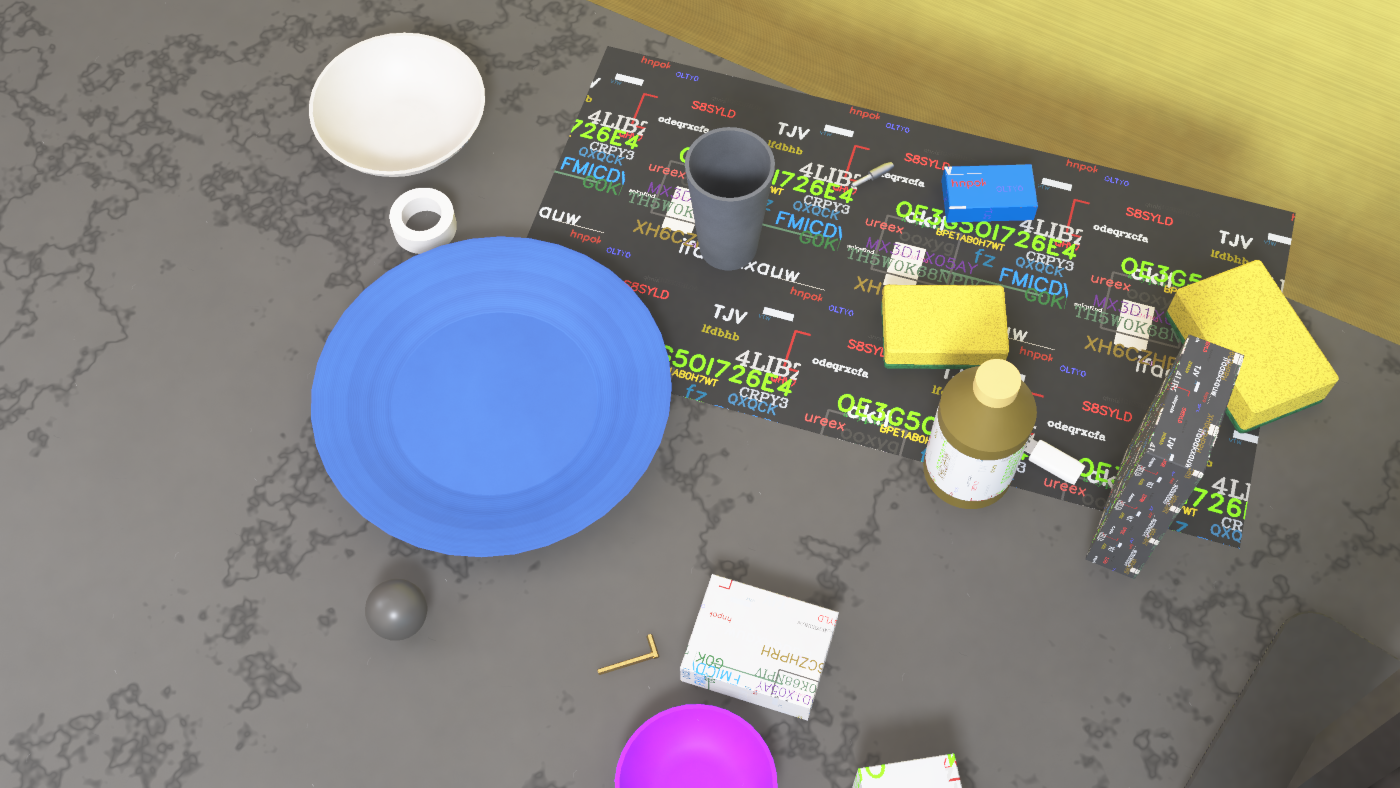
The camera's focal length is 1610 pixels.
How far from the hex key at (634, 660) is the sponge at (943, 326)? Reply in plain English.

roughly 0.34 meters

Tell me whether the box at (1165, 456) is closer to the camera than the sponge at (943, 326).

Yes.

What margin of depth does the surface at (575, 210) have over the hex key at (634, 660)? Reply in plain English.

Just about 0.18 meters.

